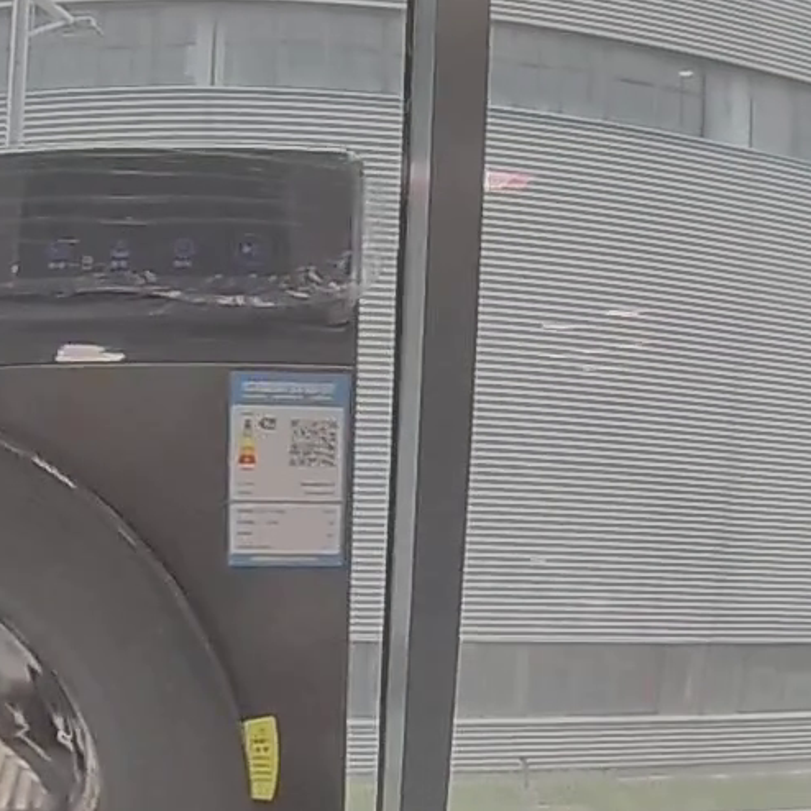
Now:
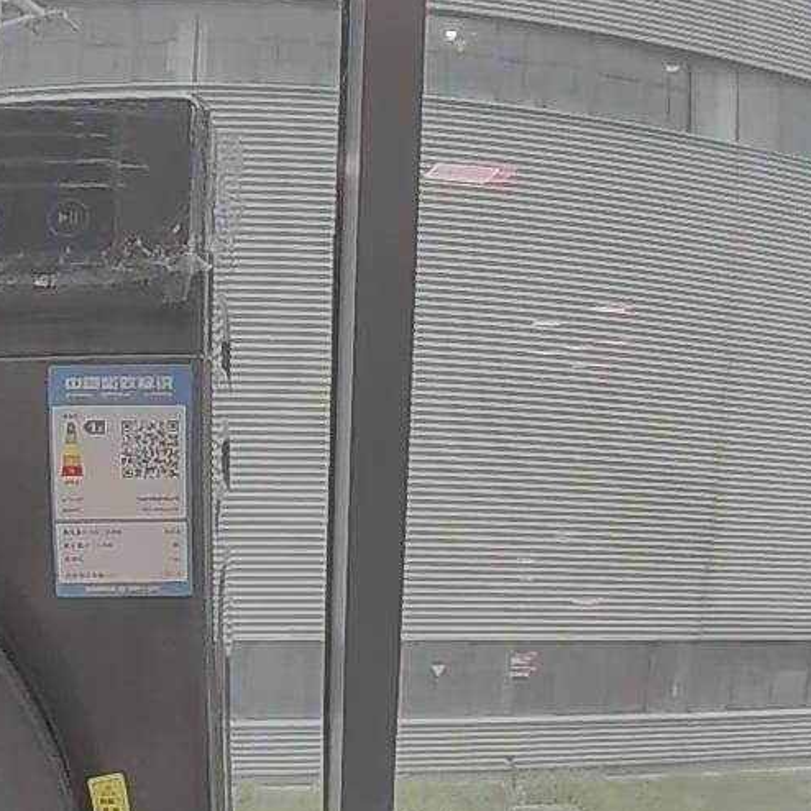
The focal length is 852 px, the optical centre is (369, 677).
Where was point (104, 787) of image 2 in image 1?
[257, 729]
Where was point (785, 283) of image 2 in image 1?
[809, 299]
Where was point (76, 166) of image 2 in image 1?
[255, 205]
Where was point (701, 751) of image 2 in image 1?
[728, 734]
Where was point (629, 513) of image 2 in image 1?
[664, 511]
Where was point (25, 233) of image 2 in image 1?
[214, 260]
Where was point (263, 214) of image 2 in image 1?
hidden
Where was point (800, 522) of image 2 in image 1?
out of view
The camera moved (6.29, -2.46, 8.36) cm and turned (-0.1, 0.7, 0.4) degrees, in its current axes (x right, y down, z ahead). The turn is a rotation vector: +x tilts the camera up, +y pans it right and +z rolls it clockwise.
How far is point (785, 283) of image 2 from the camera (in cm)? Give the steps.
Match in image 1: (809, 299)
Lens distortion: too large to triangulate
Depth ≈ 102.6 cm
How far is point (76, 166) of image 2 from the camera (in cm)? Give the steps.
Match in image 1: (255, 205)
Lens distortion: too large to triangulate
Depth ≈ 33.3 cm
